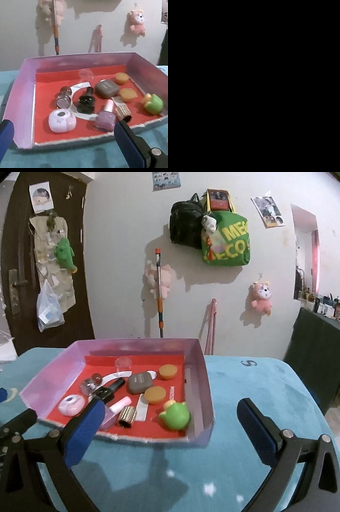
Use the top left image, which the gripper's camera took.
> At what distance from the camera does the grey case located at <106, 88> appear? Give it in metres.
approx. 0.311 m
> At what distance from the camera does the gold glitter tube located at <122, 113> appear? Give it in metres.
approx. 0.234 m
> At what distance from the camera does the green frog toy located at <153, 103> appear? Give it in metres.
approx. 0.237 m
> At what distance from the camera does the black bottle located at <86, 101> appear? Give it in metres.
approx. 0.272 m
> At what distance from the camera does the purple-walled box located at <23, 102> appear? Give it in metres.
approx. 0.262 m
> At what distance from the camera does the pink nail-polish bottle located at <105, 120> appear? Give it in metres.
approx. 0.225 m
